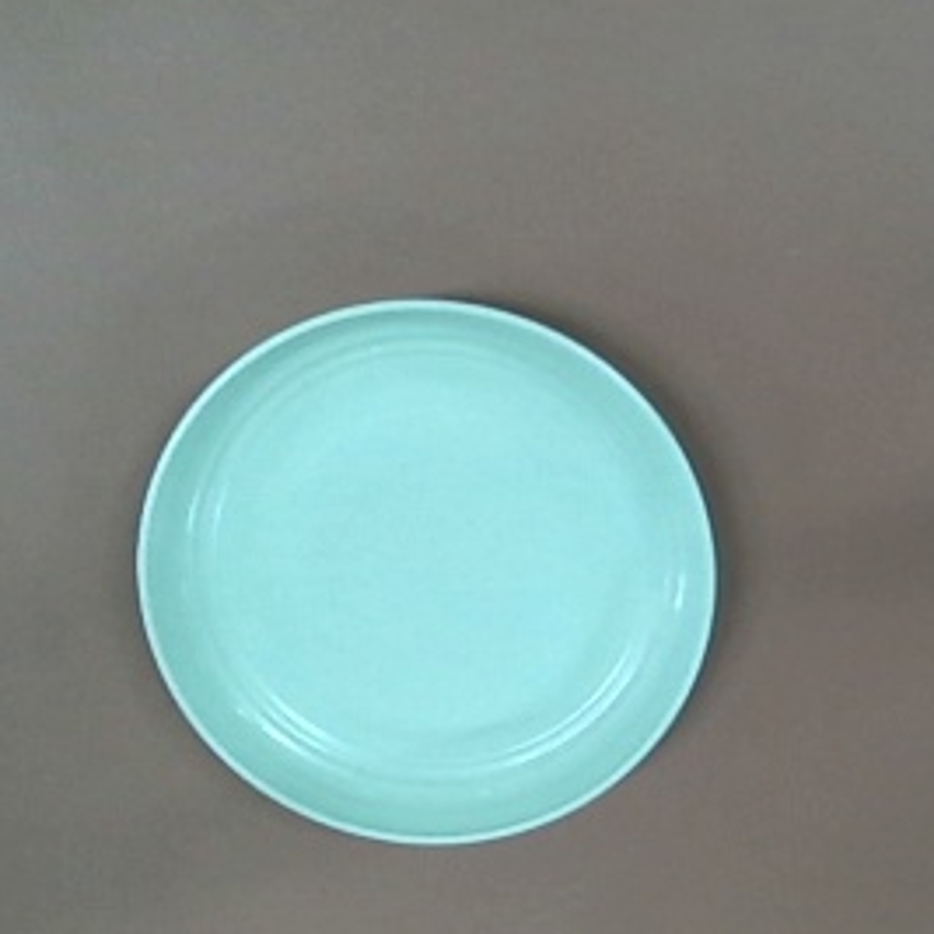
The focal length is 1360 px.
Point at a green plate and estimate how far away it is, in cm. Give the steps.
Location: (421, 575)
Endpoints: (138, 573), (718, 573)
Size in the image = 718 - 138 = 580 px
Real size ≈ 20.0 cm
Depth = focal length · real size / size in the image = 1360 · 20.0 / 580 = 46.9 cm
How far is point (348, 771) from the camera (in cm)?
50.4
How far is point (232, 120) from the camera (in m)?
0.44
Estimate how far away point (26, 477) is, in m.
0.47
